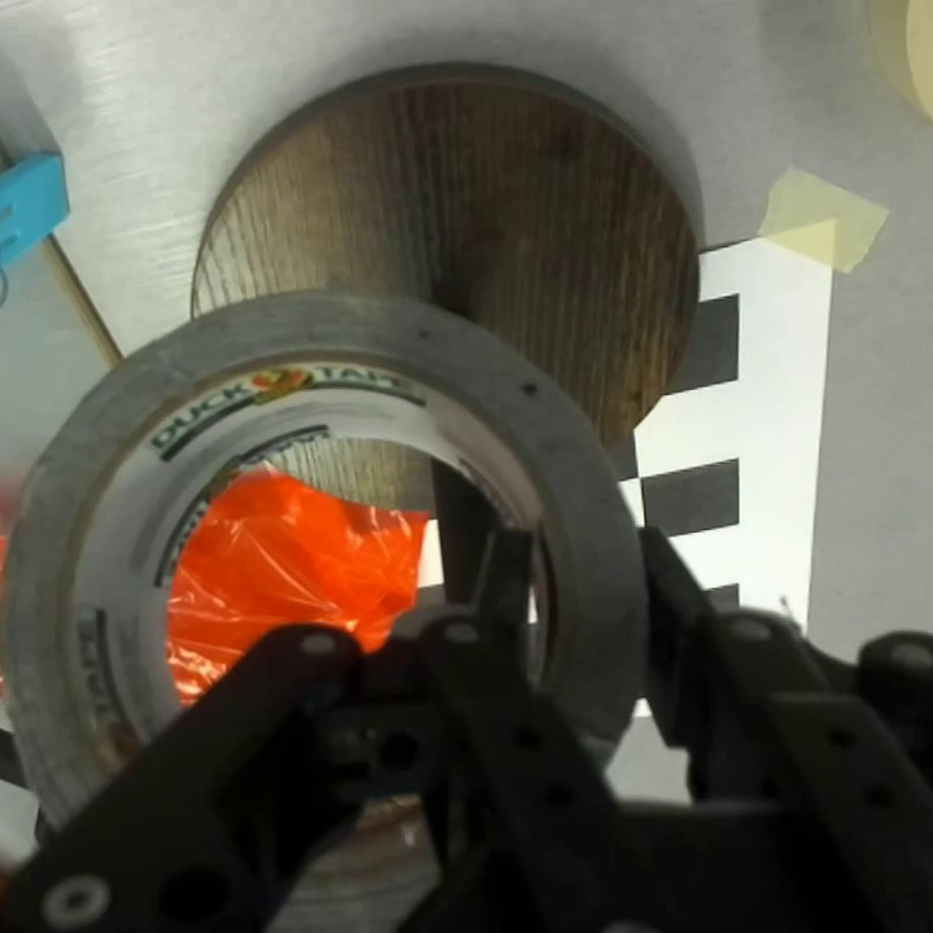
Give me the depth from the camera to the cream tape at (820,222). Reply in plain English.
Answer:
Maybe 0.316 m.
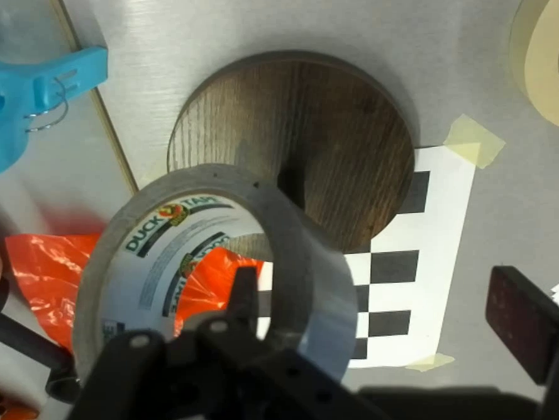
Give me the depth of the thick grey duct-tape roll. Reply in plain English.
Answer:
Maybe 0.180 m.
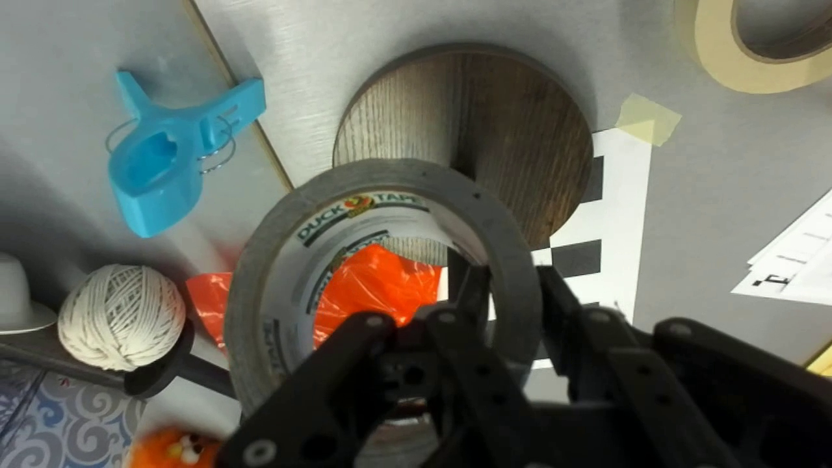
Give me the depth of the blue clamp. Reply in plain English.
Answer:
Maybe 0.234 m.
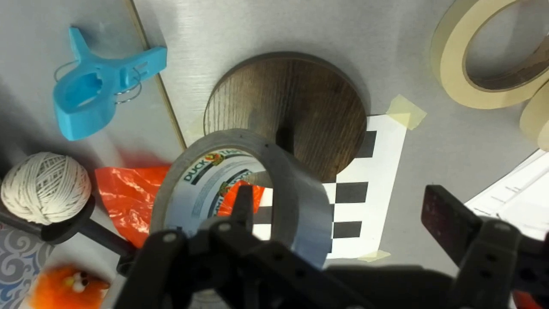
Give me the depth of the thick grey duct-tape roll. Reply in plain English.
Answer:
Maybe 0.207 m.
